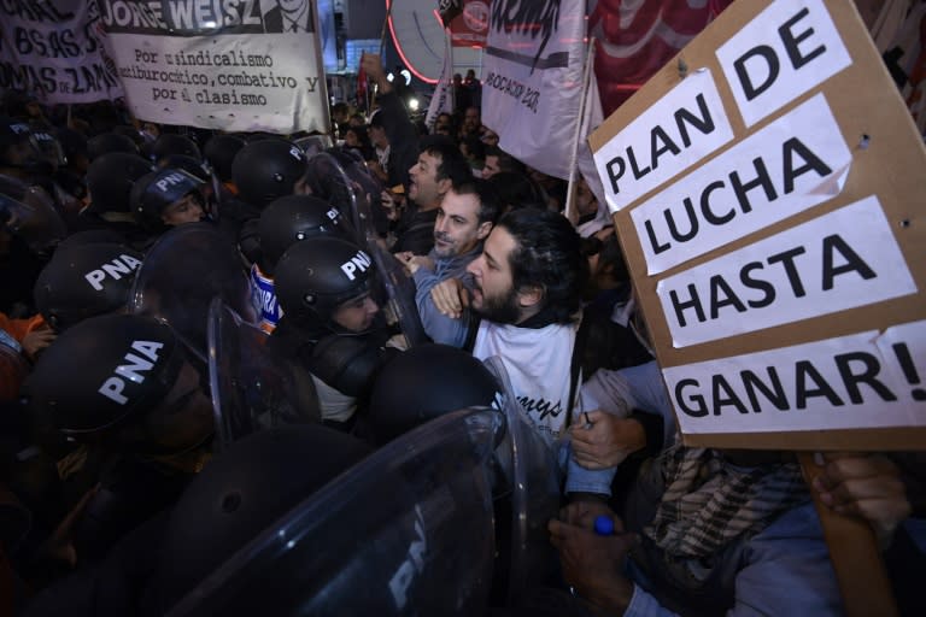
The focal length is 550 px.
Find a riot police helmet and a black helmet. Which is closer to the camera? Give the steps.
Riot police helmet: pixel (105, 374), depth ≈ 96.8 cm
Black helmet: pixel (246, 499), depth ≈ 68.8 cm
Comparison: 68.8 < 96.8
Closer: black helmet
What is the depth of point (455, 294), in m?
1.386
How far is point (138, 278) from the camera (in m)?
1.402
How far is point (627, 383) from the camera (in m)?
1.126
